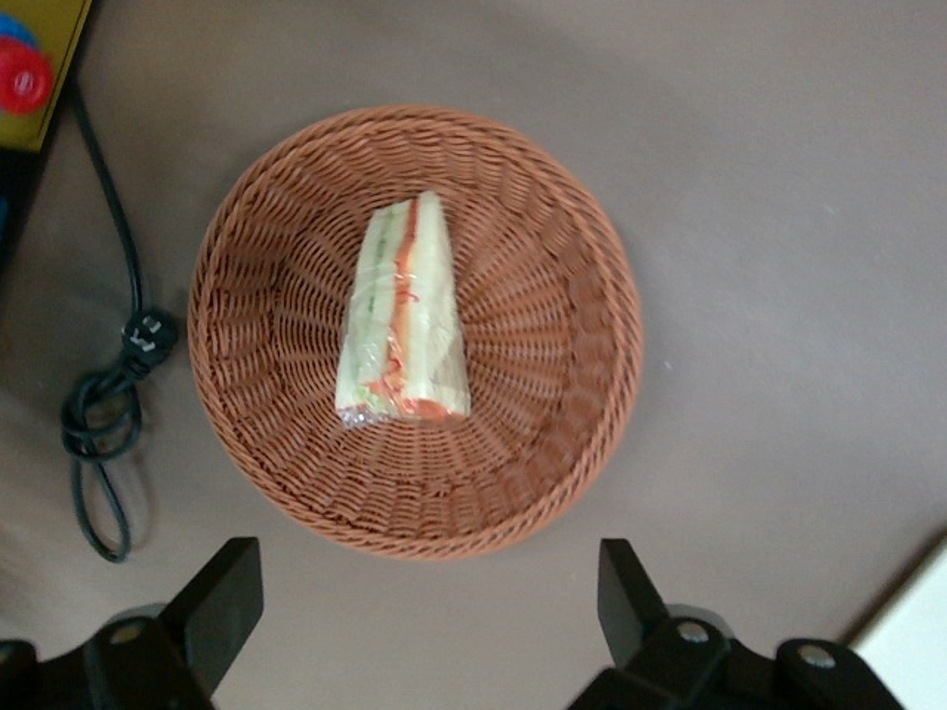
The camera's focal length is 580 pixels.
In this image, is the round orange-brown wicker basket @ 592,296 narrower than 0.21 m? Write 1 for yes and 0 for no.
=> 0
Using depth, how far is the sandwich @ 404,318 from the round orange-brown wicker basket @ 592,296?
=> It comes to 12 cm.
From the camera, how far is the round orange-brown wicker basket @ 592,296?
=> About 36 cm from the camera.
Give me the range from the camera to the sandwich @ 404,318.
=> 31 cm.
